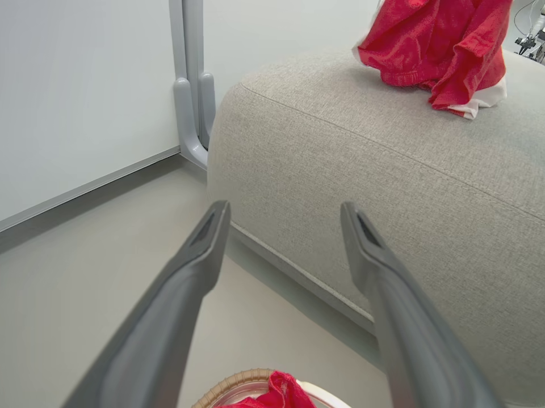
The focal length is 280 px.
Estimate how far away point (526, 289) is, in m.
0.233
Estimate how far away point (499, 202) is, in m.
0.241
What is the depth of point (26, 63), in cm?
35.3
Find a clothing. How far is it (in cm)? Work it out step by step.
Pixel: (429, 44)
Edges: (353, 51), (503, 60)
Apparent span = sqrt((503 - 353)^2 + (60 - 51)^2) = 150 px
Physical span: about 15.8 cm
Distance = focal length * physical span / apparent span = 280 * 15.8 / 150 = 29.5 cm
